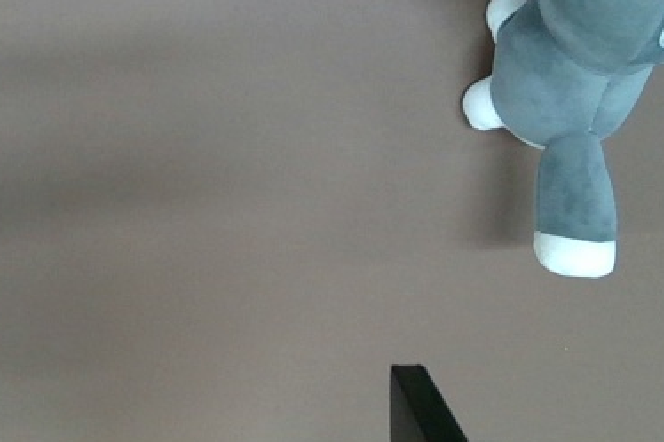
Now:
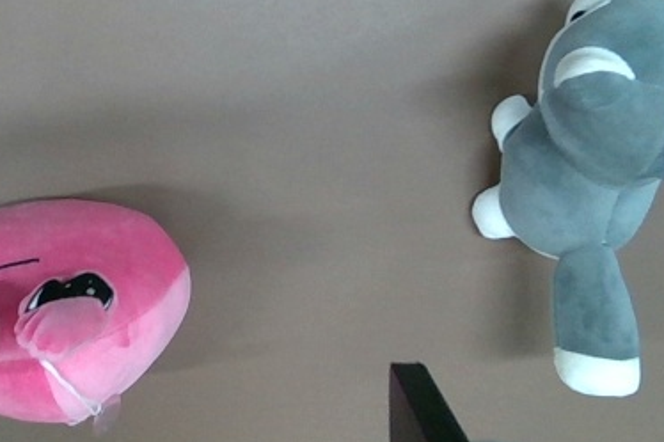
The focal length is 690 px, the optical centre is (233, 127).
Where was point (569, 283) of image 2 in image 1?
[553, 169]
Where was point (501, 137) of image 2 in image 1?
[495, 28]
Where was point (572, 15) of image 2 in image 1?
out of view
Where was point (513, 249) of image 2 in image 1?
[501, 139]
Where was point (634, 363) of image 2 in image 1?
[611, 245]
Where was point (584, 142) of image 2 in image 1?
[578, 26]
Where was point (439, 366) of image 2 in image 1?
[419, 253]
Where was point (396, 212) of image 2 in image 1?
[388, 101]
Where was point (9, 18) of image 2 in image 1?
out of view
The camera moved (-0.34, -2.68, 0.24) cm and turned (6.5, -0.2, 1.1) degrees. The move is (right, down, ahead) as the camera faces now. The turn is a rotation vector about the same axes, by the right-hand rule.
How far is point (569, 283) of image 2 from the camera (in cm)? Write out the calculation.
Same point in image 1: (553, 169)
Lens distortion: small
Corrected for the turn = (553, 169) rotated by (-6.5, 0.2, -1.1) degrees = (562, 242)
Parallax in y = 242 - 283 = -41 px
Pixels from centre = 242 - 127 = 115 px
Depth = (focal length * move down - pixels from centre * move ahead) / parallax = (690 * (-2.68) - 115 * 0.24) / (-41) = (-1849.2 - 27.6) / (-41) = -1876.8 / (-41) = 45.8 cm
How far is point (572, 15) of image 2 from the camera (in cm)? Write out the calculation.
Same point in image 1: out of view, so can't triangulate
Depth by eye: about 44.7 cm
